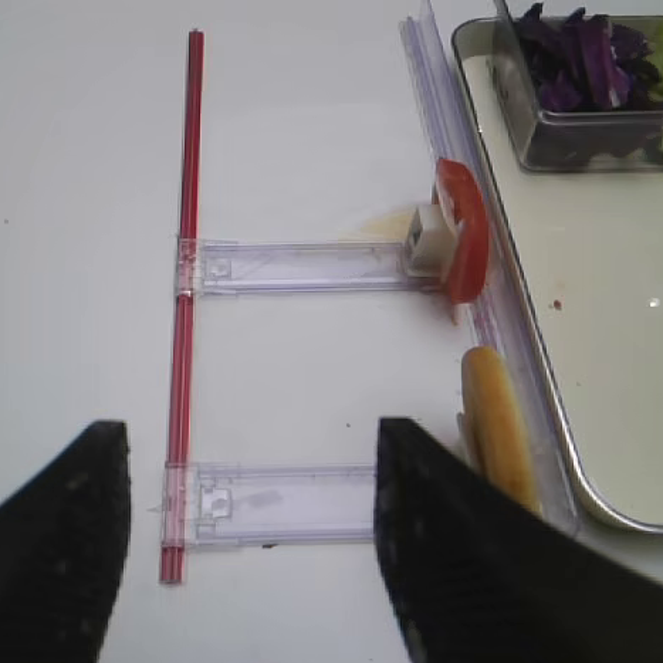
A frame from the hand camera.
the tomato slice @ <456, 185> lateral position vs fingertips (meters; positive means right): +0.107
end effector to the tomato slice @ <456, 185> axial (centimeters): 25.0
